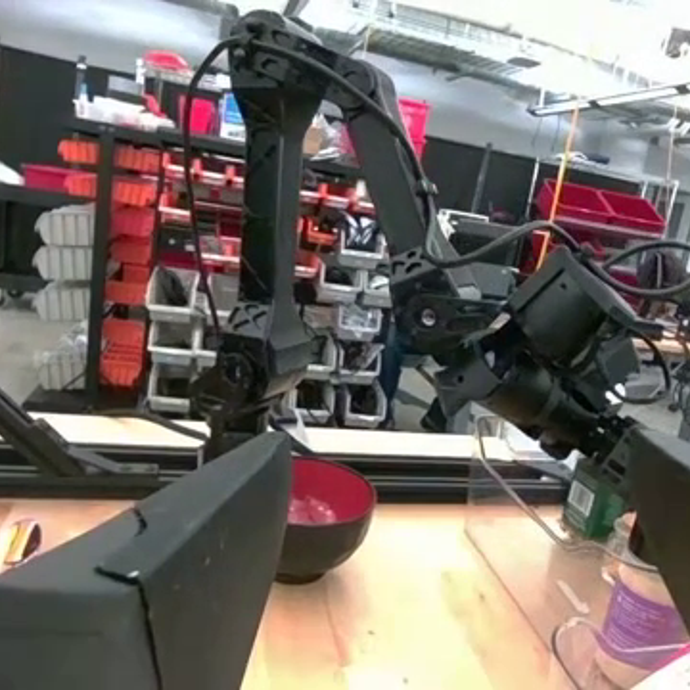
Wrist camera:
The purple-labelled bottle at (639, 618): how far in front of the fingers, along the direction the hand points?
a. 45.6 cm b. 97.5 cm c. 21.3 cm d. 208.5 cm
c.
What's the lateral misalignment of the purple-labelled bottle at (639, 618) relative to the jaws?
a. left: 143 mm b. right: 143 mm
b.
